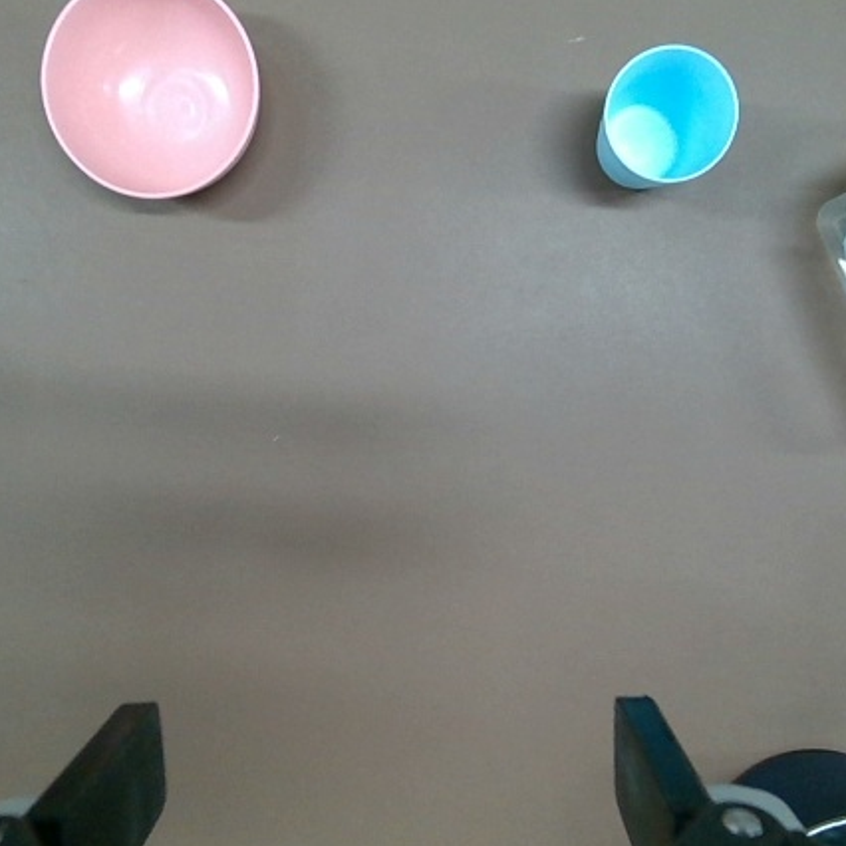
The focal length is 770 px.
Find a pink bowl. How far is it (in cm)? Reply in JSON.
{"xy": [147, 72], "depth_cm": 50.3}
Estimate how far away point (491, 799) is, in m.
0.58
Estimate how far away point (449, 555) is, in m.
0.56
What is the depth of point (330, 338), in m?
0.54
